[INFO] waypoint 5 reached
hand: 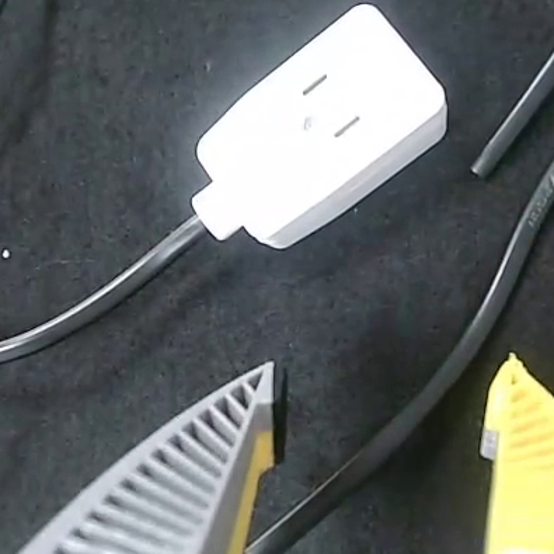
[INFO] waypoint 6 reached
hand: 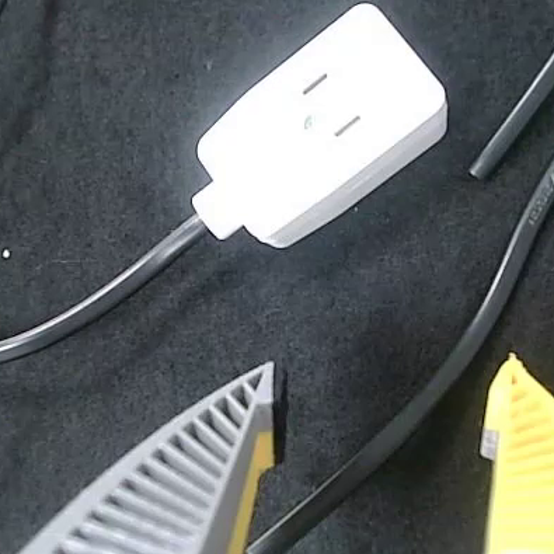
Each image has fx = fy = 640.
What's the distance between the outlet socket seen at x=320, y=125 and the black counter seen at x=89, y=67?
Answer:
About 0.078 metres.
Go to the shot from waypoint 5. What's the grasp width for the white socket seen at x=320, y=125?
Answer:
Around 0.032 metres across.
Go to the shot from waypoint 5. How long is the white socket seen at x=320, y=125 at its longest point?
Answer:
close to 0.057 metres
